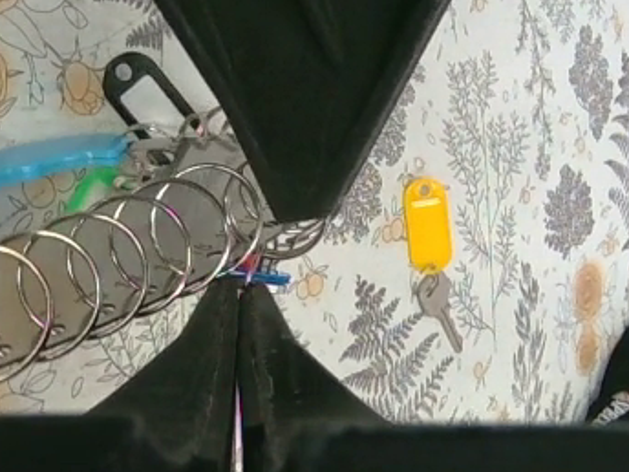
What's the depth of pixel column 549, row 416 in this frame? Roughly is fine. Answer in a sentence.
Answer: Pixel column 549, row 416 lies at roughly 0.47 meters from the camera.
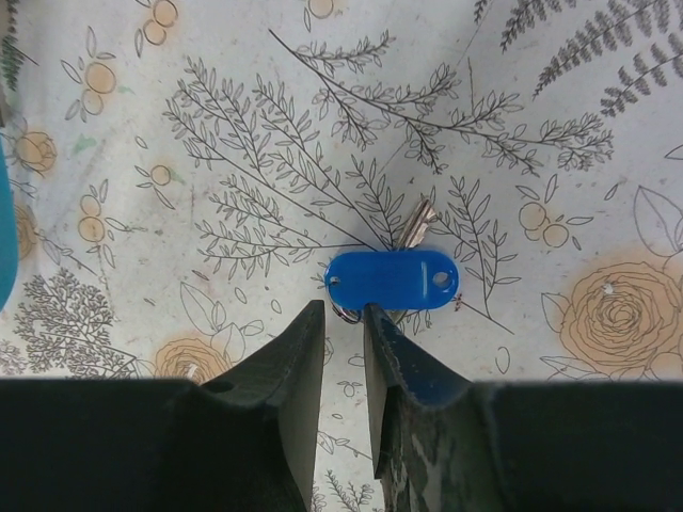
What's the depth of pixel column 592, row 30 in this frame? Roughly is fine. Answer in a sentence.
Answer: Pixel column 592, row 30 lies at roughly 0.13 meters from the camera.
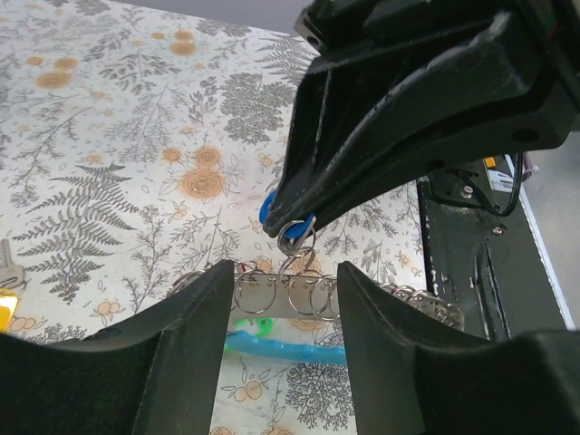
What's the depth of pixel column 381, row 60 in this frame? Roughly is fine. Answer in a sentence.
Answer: Pixel column 381, row 60 lies at roughly 0.12 meters from the camera.
